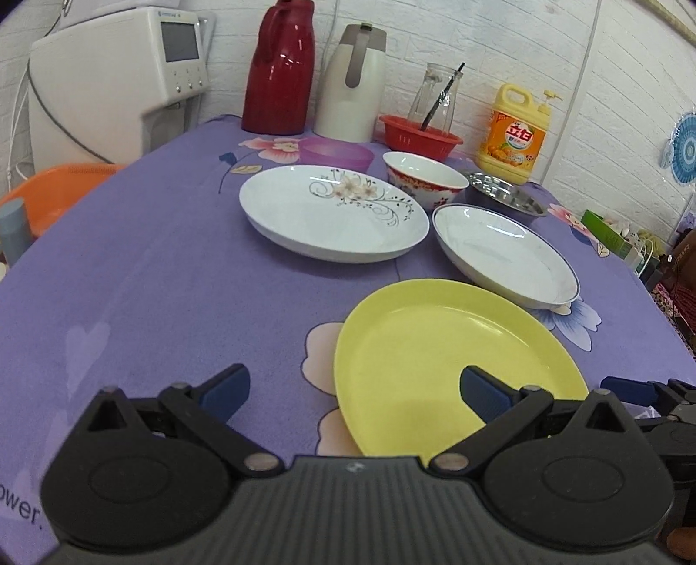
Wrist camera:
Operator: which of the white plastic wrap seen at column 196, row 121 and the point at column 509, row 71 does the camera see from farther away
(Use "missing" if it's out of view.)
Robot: missing
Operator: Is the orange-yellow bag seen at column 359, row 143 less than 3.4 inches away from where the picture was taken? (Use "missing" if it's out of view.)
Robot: missing
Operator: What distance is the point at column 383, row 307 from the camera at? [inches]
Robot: 8.6
